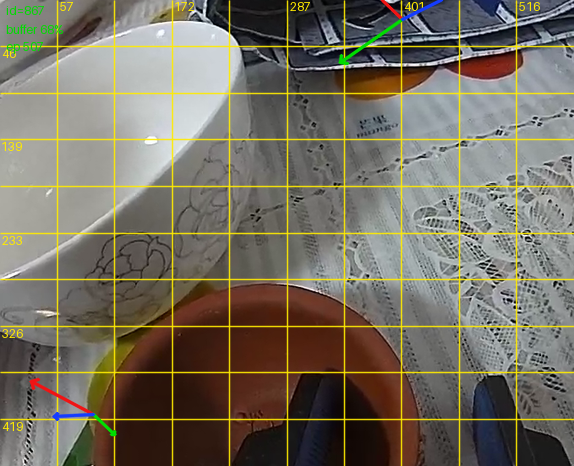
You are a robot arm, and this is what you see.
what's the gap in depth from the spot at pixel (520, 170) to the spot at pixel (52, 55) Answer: 21.6 centimeters.
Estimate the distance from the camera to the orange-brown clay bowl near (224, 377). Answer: 12.5 centimeters.
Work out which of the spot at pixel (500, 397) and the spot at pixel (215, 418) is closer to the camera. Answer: The spot at pixel (500, 397).
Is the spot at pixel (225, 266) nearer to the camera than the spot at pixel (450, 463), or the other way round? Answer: The spot at pixel (450, 463).
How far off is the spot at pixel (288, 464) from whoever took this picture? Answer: 8.2 centimeters.
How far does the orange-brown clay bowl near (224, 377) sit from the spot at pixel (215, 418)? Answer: 1.1 centimeters.
